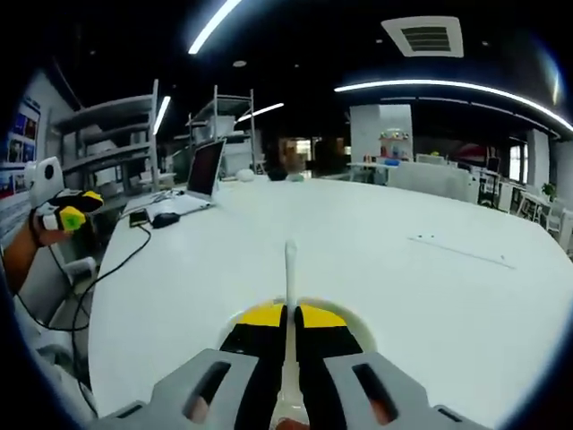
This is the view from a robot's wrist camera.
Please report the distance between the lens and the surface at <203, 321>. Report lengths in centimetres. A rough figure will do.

18

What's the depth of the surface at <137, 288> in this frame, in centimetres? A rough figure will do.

21

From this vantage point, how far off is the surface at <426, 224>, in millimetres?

408

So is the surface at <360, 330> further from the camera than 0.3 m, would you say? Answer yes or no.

No

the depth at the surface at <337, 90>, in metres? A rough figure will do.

3.48

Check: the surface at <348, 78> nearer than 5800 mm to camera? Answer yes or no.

Yes

